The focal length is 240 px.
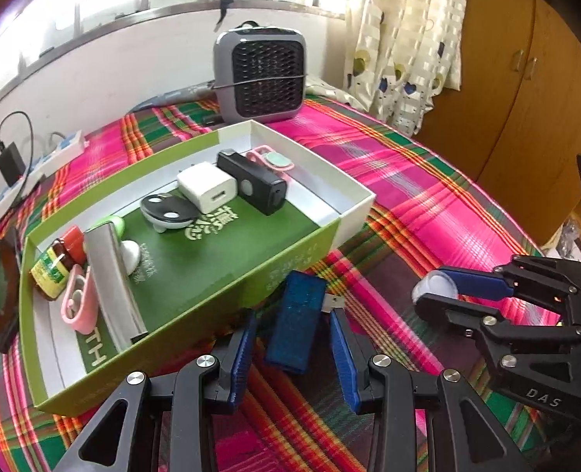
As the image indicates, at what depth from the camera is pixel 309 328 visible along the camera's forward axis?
0.111 m

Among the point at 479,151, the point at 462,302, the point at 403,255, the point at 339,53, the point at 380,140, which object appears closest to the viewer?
the point at 462,302

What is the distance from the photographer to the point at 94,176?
0.193 meters

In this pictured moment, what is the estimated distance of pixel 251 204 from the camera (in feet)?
0.584

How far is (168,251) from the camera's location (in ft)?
0.480

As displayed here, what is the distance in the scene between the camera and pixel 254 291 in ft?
0.374

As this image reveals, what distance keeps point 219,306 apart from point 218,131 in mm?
163

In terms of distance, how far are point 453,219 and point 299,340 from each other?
0.192 meters

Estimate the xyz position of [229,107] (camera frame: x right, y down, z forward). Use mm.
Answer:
(-70, -151, 244)

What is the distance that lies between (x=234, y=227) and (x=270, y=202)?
0.031 metres

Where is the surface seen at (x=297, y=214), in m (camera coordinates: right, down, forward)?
(0.005, -0.016, 0.177)

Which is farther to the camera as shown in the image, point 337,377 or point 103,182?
point 103,182

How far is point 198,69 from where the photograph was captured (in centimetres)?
38.6

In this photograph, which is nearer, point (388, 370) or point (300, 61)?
point (388, 370)

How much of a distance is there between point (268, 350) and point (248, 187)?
4.40 inches

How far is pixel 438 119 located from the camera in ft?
2.340

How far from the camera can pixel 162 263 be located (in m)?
0.140

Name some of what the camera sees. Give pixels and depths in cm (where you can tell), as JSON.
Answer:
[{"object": "dark phone", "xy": [6, 284]}, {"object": "power strip", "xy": [39, 160]}, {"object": "green-and-white box", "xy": [253, 277], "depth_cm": 10.4}, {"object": "grey fan heater", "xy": [262, 79], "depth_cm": 23.1}, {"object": "dome", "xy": [433, 286], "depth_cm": 12.6}]
